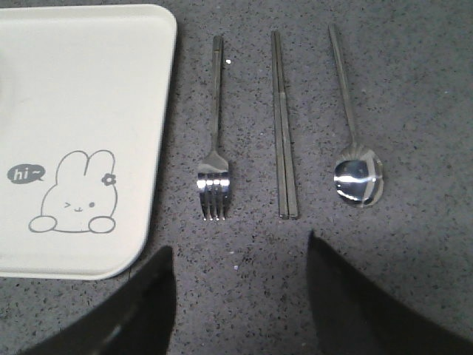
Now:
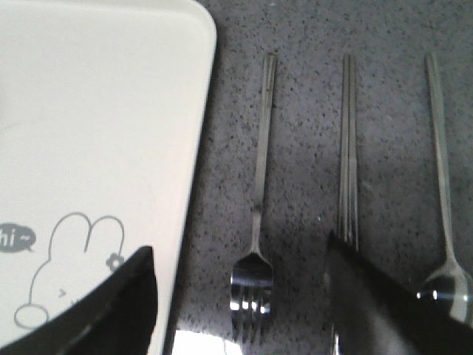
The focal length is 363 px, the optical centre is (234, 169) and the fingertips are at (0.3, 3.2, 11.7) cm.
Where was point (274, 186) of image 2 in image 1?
[227, 117]
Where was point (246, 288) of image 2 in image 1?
[209, 175]
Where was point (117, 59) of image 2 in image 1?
[102, 51]
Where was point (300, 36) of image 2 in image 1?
[238, 24]
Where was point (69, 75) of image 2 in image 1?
[65, 64]
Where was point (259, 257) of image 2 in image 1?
[218, 157]
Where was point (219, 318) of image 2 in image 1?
[192, 206]
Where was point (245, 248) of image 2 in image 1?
[208, 156]
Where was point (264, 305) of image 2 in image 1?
[224, 186]
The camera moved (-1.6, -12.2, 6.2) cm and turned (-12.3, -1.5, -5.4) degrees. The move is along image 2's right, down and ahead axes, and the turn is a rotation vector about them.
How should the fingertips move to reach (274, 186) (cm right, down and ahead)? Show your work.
In image 1: (227, 117)
Lens distortion: small
Corrected for the turn = (227, 117) rotated by (12.3, 1.5, 5.4) degrees = (245, 34)
Disparity in y = 34 - 186 = -152 px
Pixels from centre = 34 - 169 = -135 px
Depth = (focal length · move down - pixels from centre · move ahead) / disparity = (363 · (-12.2) - (-135) · 6.2) / (-152) = (-4428.6 - (-837)) / (-152) = -3591.6 / (-152) = 23.6 cm
Right of the camera = (x - centre x) · depth / focal length = (274 - 234) · 23.6 / 363 = 2.6 cm
Down from the camera = (y - centre y) · depth / focal length = (186 - 169) · 23.6 / 363 = 1.1 cm
Offset = (right, down, depth) - fingertips = (2.6, 1.1, 23.6) - (0.3, 3.2, 11.7) = (2.3, -2.1, 11.9) cm
Between the fingers? no
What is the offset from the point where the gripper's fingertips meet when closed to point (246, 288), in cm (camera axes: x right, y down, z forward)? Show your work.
In image 1: (209, 175)
Lens distortion: small
Corrected for the turn = (209, 175) rotated by (12.3, 1.5, 5.4) degrees = (221, 94)
Disparity in y = 94 - 288 = -194 px
Pixels from centre = 94 - 169 = -75 px
Depth = (focal length · move down - pixels from centre · move ahead) / disparity = (363 · (-12.2) - (-75) · 6.2) / (-194) = (-4428.6 - (-465)) / (-194) = -3963.6 / (-194) = 20.4 cm
Right of the camera = (x - centre x) · depth / focal length = (246 - 234) · 20.4 / 363 = 0.7 cm
Down from the camera = (y - centre y) · depth / focal length = (288 - 169) · 20.4 / 363 = 6.7 cm
Offset = (right, down, depth) - fingertips = (0.7, 6.7, 20.4) - (0.3, 3.2, 11.7) = (0.4, 3.5, 8.7) cm
Between the fingers? no
